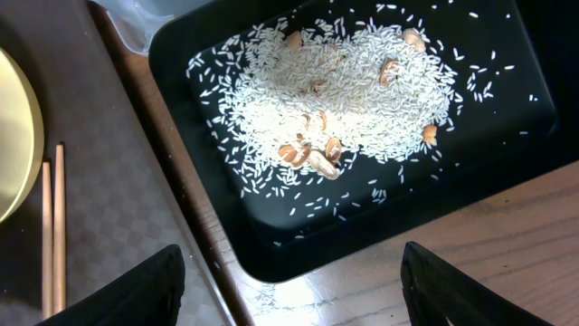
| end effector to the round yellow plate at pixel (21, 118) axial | 0.148 meters |
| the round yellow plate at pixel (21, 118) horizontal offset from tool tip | Left: 0.209 meters |
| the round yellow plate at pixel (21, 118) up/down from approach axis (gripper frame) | Up: 0.008 meters |
